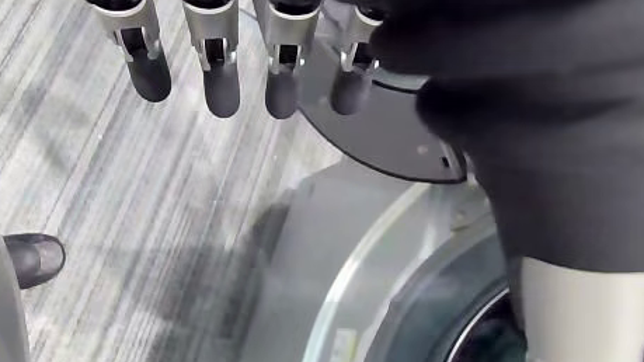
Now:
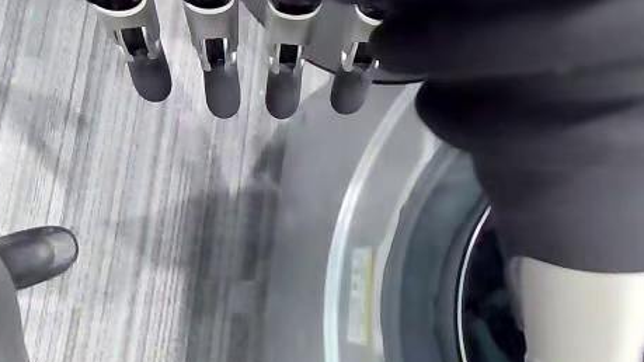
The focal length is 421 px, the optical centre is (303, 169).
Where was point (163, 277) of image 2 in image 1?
[140, 316]
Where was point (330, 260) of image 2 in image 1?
[312, 334]
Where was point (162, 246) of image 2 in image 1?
[146, 284]
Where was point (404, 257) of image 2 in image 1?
[388, 348]
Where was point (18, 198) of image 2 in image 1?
[20, 207]
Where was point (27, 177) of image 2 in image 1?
[33, 188]
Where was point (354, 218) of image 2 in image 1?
[344, 297]
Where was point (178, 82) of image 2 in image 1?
[200, 127]
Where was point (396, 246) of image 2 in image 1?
[382, 335]
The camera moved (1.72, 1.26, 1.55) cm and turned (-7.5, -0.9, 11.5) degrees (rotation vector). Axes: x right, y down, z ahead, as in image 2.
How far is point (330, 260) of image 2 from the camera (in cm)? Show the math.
Match in image 1: (312, 334)
Lens distortion: small
Without the rotation = (312, 334) rotated by (7.5, 0.9, -11.5) degrees = (344, 268)
Shift in x = 344 - 330 = 14 px
Pixels from centre = 344 - 303 = 41 px
Depth = (focal length * move right - pixels from centre * move ahead) / shift = (421 * 1.72 - 41 * 1.55) / 14 = (724.12 - 63.55) / 14 = 660.57 / 14 = 47.2 cm
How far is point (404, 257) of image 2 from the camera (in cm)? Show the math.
Match in image 1: (388, 348)
Lens distortion: small
Without the rotation = (388, 348) rotated by (7.5, 0.9, -11.5) degrees = (418, 267)
Shift in x = 418 - 404 = 14 px
Pixels from centre = 418 - 303 = 115 px
Depth = (focal length * move right - pixels from centre * move ahead) / shift = (421 * 1.72 - 115 * 1.55) / 14 = (724.12 - 178.25) / 14 = 545.87 / 14 = 39.0 cm
